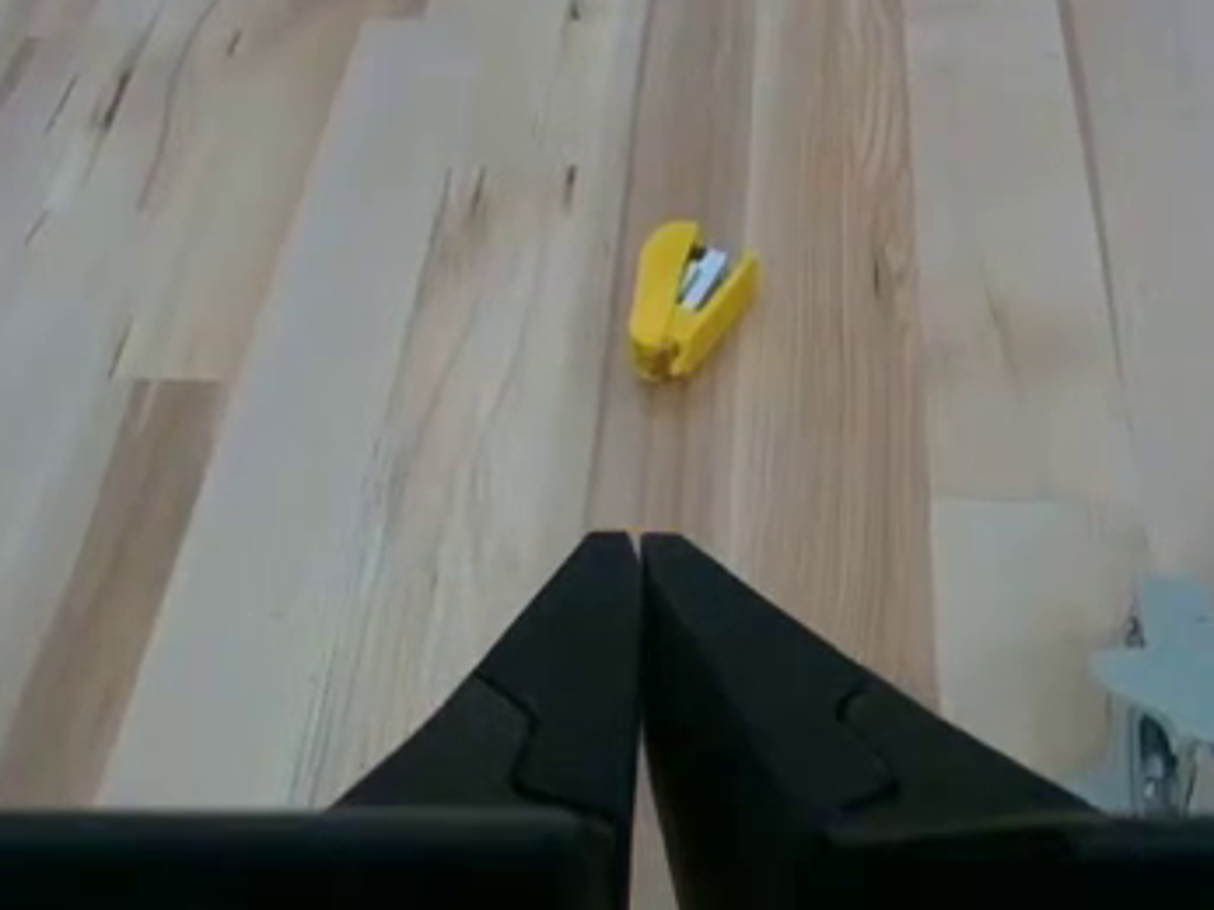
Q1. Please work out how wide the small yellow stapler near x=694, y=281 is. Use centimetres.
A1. About 2.4 cm

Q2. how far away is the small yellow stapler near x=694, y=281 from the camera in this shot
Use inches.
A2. About 11.1 in

